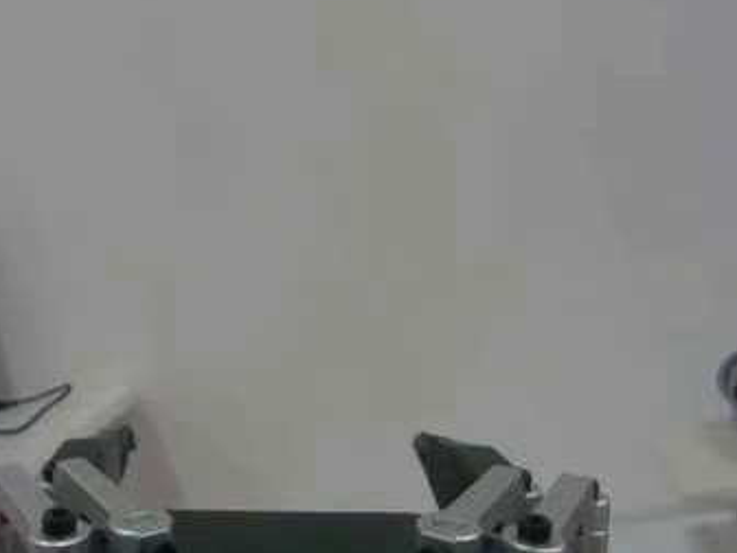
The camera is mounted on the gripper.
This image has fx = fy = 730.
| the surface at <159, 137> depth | 0.762 meters |
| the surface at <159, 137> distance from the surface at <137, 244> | 0.120 meters |
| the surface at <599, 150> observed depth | 0.721 meters |
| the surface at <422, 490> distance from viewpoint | 0.752 meters |
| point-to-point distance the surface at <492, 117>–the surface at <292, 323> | 0.284 meters |
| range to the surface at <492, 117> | 0.728 meters |
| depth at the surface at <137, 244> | 0.770 meters |
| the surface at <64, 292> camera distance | 0.781 meters |
